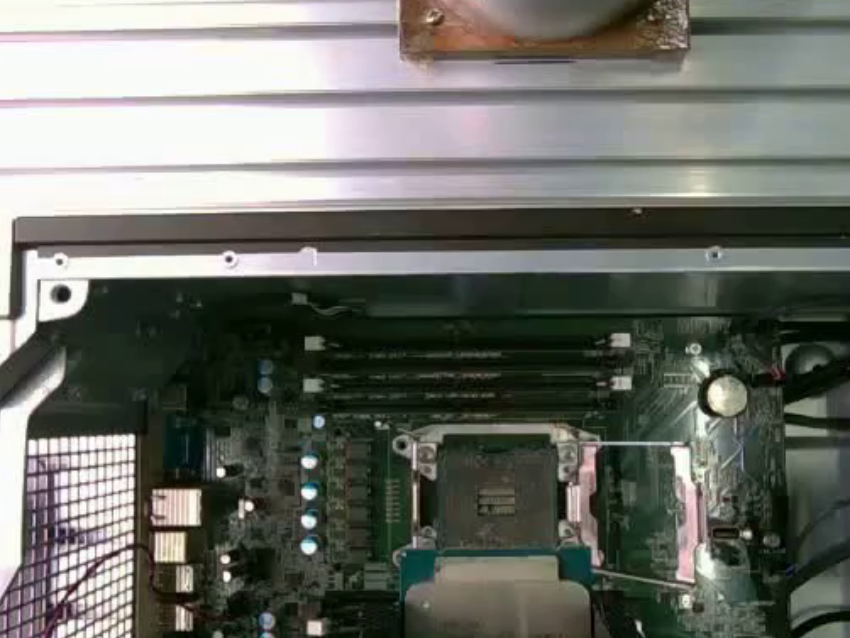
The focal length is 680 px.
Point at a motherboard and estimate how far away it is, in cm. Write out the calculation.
Location: (337, 440)
Opposite edges: (153, 504), (784, 513)
Size in the image = √((784 − 153)² + (513 − 504)²) = 631 px
Real size ≈ 30.1 cm
Distance from the camera = focal length × real size / size in the image = 680 × 30.1 / 631 = 32.4 cm
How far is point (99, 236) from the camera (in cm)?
19.1
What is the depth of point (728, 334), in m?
0.336
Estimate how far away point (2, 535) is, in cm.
20.2
